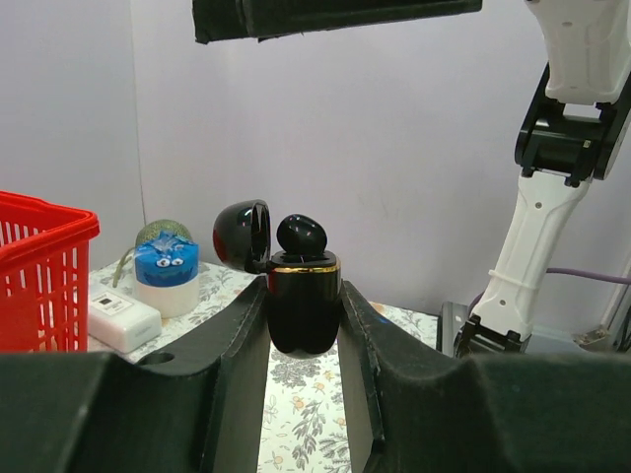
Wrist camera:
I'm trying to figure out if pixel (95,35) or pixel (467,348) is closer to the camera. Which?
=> pixel (467,348)
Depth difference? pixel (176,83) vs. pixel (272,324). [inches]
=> around 27.7 inches
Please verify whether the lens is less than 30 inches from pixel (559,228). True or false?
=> true
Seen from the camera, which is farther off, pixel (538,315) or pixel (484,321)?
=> pixel (538,315)
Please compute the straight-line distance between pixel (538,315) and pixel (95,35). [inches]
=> around 40.7 inches
